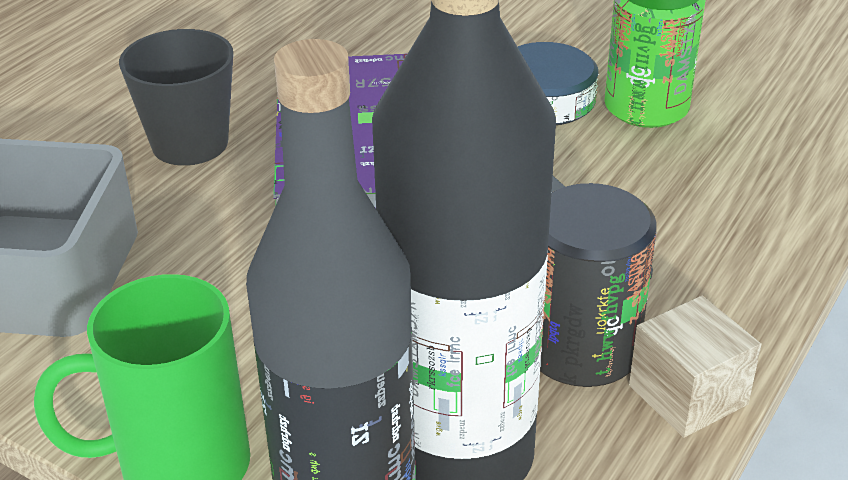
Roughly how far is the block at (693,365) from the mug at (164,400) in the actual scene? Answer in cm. Approx. 30.0 cm
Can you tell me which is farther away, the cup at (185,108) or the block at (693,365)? The cup
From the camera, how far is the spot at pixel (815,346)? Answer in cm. Approx. 188.2 cm
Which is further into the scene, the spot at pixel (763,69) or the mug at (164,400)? The spot at pixel (763,69)
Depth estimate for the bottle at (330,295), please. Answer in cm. Approx. 53.1 cm
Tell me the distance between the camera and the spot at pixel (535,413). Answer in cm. Approx. 68.8 cm
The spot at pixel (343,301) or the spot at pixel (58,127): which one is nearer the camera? The spot at pixel (343,301)
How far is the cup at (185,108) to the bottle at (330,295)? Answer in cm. Approx. 42.9 cm
